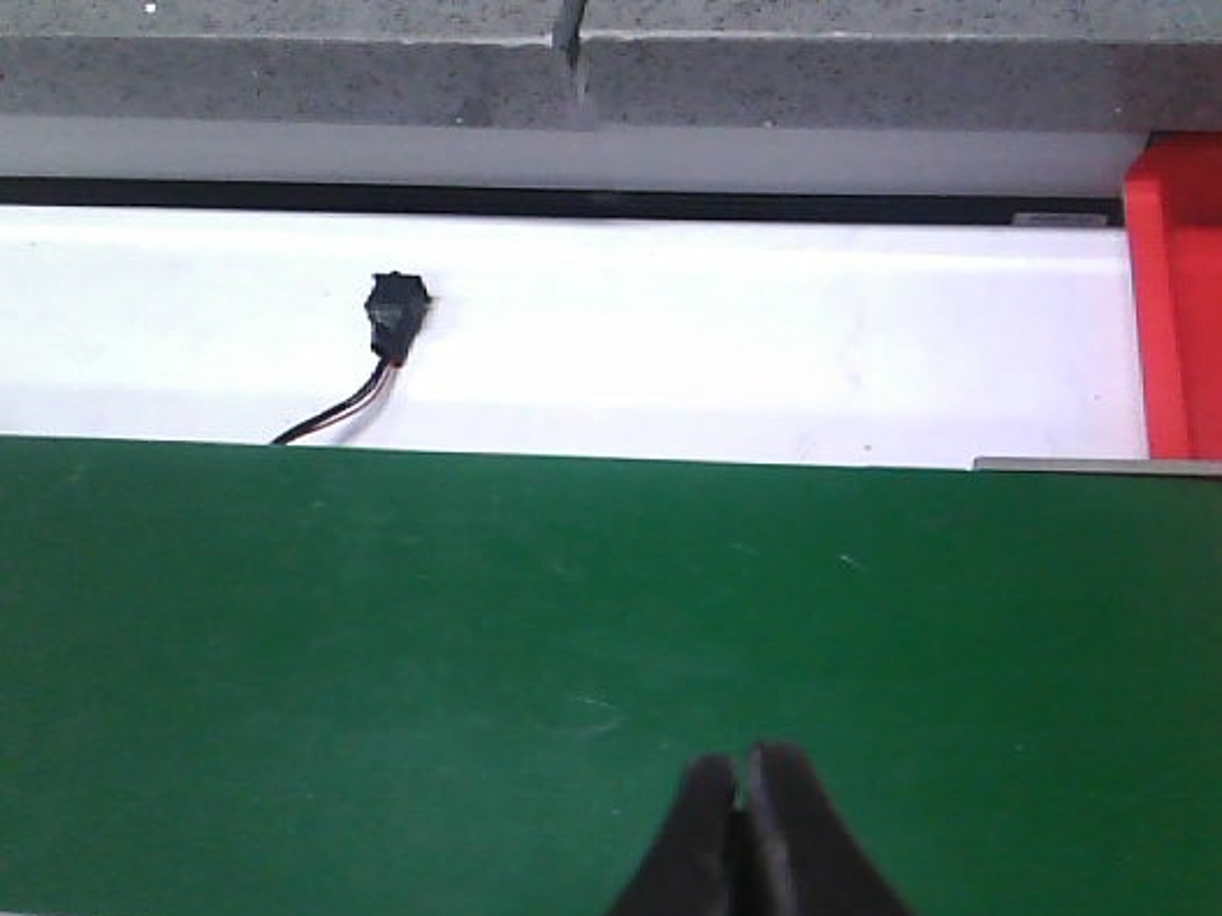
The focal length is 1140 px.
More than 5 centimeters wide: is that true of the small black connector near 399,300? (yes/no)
no

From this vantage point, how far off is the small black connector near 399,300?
46.8 centimeters

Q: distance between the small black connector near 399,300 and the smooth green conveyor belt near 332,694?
20.7 centimeters

